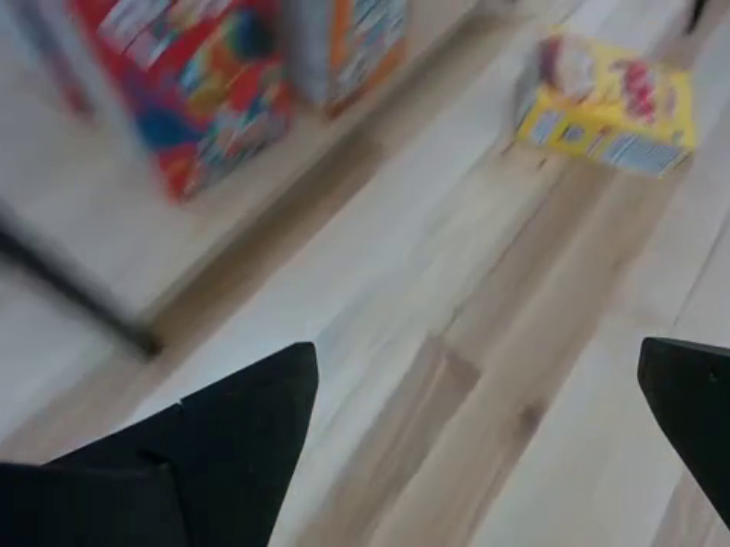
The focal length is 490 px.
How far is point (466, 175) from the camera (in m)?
0.339
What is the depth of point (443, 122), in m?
0.353
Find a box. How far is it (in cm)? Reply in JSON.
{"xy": [601, 99], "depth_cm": 33.8}
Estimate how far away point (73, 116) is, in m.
0.240
